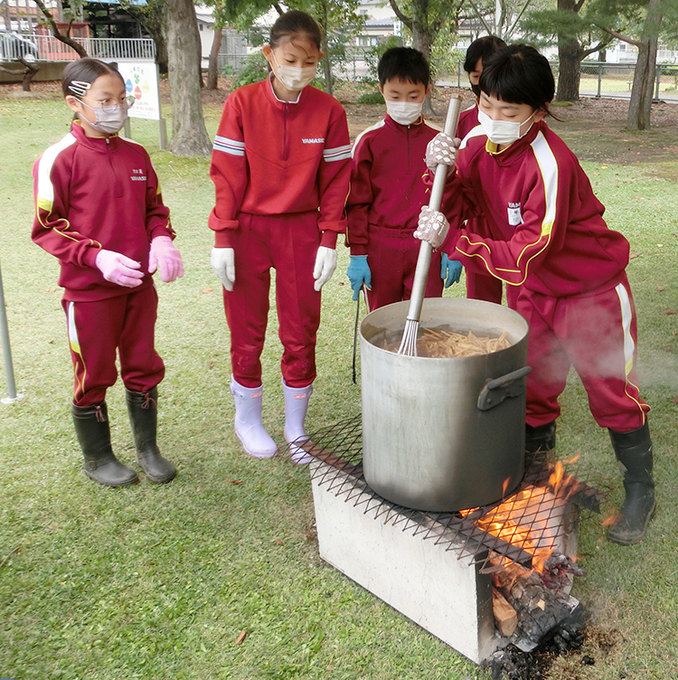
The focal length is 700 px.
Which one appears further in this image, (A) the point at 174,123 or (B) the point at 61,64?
(B) the point at 61,64

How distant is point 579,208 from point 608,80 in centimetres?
3107

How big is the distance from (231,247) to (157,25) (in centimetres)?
2677

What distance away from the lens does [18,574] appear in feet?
9.47

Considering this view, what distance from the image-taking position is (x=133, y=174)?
3.13 m

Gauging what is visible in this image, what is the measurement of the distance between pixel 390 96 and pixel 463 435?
6.37ft

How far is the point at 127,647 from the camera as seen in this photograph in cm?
252

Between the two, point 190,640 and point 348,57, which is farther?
point 348,57

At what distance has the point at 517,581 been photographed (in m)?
2.51

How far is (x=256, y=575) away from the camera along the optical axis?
9.41ft

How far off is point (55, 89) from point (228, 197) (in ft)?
68.8

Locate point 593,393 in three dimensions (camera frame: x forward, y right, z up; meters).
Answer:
(2.85, 1.03, -0.22)

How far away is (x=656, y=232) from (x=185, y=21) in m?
7.54

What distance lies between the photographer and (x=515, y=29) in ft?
52.5

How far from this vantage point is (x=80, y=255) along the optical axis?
2914 millimetres

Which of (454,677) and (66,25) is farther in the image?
(66,25)

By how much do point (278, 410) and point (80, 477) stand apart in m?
1.21

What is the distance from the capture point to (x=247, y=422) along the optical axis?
3840 mm

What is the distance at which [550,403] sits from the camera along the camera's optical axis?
3115 millimetres

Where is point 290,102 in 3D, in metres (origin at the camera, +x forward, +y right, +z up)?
(3.26, -0.22, 1.10)

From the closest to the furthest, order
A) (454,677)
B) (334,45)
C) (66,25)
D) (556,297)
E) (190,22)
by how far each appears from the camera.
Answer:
1. (454,677)
2. (556,297)
3. (190,22)
4. (334,45)
5. (66,25)

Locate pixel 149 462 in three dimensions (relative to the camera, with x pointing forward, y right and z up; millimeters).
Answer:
(3545, -955, -618)

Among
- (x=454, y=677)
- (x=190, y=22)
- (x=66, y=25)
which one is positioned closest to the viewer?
(x=454, y=677)
